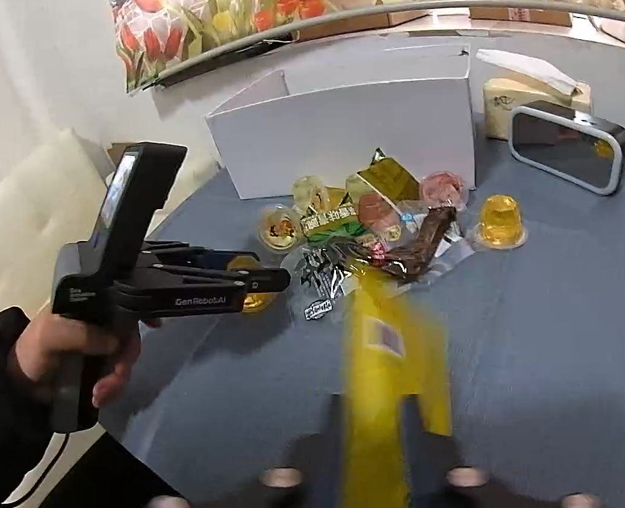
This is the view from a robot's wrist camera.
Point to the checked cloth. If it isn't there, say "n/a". n/a
